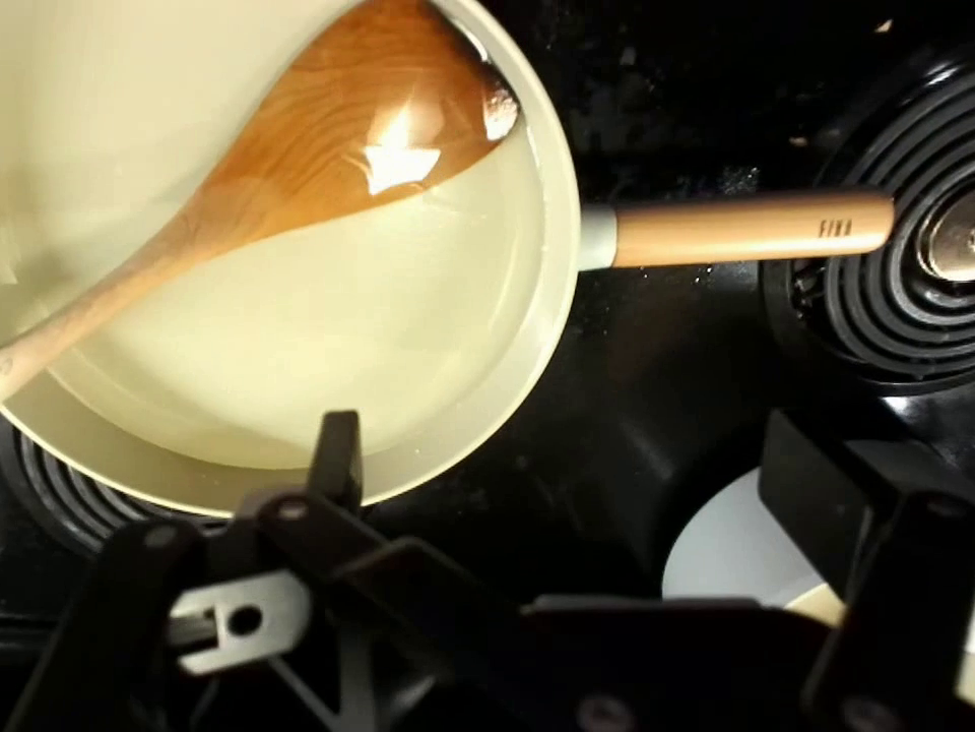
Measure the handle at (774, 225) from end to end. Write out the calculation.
Physical span ≈ 15.7 cm
Opposite edges: (583, 236), (894, 219)
Span in the image = √((894 - 583)² + (236 - 219)²) = 311 px
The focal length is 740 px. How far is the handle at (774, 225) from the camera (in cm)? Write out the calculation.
Distance = focal length · physical span / span in the image = 740 · 15.7 / 311 = 37.4 cm
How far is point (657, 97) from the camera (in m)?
0.377
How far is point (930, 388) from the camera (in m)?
0.495
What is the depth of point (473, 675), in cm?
7.6
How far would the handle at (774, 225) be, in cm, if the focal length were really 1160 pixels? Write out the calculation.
Distance = focal length · physical span / span in the image = 1160 · 15.7 / 311 = 58.6 cm
